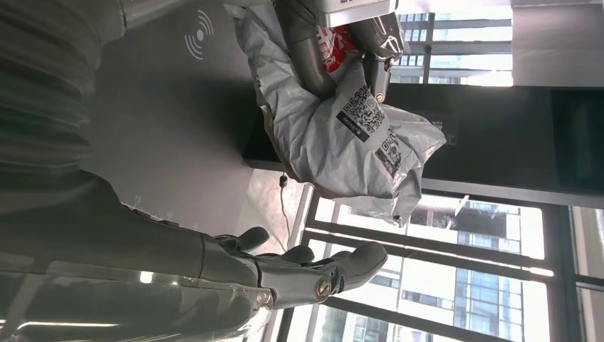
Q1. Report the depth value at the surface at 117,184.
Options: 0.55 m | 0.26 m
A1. 0.26 m

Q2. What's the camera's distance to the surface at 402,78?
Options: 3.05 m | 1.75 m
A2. 3.05 m

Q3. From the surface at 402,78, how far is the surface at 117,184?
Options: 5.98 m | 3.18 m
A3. 3.18 m

